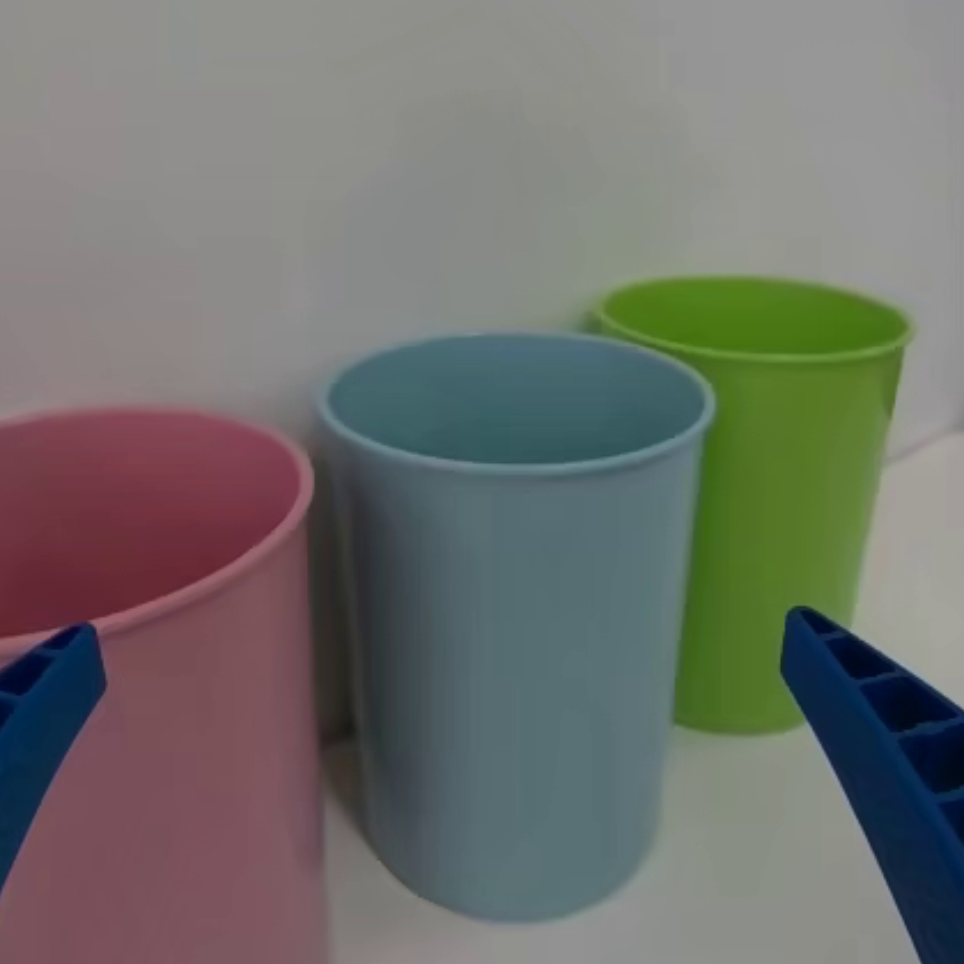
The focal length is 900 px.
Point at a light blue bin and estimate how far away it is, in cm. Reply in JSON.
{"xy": [510, 613], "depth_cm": 33.6}
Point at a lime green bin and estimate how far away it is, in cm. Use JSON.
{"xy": [765, 487], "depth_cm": 44.3}
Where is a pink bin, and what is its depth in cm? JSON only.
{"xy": [111, 728], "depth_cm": 24.5}
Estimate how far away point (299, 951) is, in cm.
33.1
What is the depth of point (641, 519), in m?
0.337
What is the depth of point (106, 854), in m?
0.261
